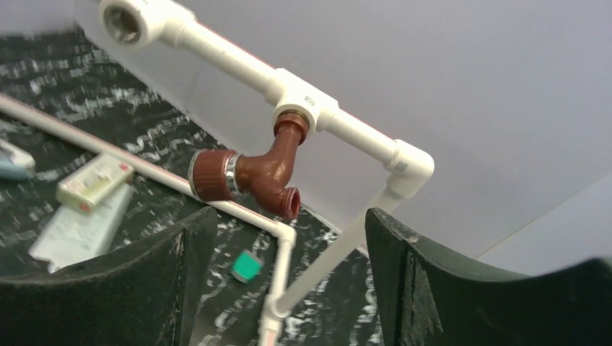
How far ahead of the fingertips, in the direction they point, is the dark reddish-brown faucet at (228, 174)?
2.0 inches
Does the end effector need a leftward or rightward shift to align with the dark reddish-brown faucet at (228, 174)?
left
